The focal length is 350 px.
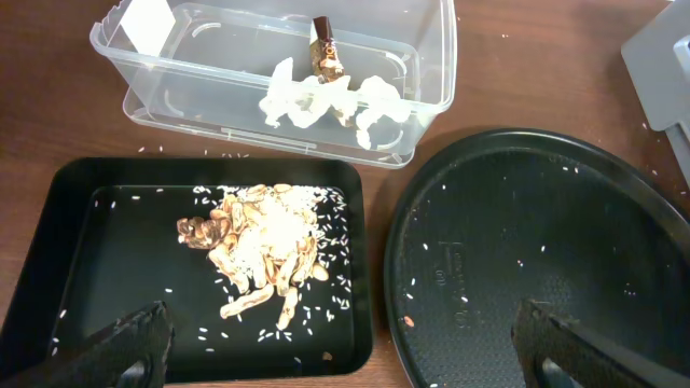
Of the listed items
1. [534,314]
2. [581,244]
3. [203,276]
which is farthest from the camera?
[581,244]

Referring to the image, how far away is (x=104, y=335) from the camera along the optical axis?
7.2 cm

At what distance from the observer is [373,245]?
35.0 centimetres

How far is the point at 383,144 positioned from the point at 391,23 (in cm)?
16.8

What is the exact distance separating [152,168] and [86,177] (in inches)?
2.24

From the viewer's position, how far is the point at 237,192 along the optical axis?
0.352 meters

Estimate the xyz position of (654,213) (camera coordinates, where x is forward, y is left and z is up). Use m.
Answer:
(0.398, -0.356, -0.022)

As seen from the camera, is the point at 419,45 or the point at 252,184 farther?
the point at 419,45

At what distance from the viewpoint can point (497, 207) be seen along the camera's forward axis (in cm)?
38.1

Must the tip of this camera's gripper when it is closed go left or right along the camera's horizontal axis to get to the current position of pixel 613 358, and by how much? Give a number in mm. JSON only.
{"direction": "right", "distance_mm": 49}

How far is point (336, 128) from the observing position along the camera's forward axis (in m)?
0.356

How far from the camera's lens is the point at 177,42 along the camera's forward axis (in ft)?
1.394

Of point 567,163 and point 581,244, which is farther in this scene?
point 567,163

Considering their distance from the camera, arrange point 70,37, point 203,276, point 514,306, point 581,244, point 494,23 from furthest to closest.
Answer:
point 494,23
point 70,37
point 581,244
point 514,306
point 203,276

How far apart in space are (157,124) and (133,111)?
3.1cm

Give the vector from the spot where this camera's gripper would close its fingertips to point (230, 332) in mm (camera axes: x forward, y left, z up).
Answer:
(203, 98, -84)

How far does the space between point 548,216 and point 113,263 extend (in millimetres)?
439

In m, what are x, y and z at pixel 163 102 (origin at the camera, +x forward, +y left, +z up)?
(0.350, 0.183, 0.092)

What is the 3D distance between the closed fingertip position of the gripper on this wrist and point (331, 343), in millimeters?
231

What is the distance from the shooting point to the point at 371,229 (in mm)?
358

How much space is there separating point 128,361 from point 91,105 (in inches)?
15.91

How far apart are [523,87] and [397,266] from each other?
31.5 cm

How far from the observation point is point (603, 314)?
0.345m

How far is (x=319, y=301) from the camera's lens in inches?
12.52

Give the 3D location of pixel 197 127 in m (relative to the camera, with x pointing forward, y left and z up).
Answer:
(0.377, 0.160, 0.073)

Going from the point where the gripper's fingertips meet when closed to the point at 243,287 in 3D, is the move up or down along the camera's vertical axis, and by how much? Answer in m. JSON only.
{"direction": "down", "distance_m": 0.048}

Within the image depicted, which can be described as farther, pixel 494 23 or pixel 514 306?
pixel 494 23
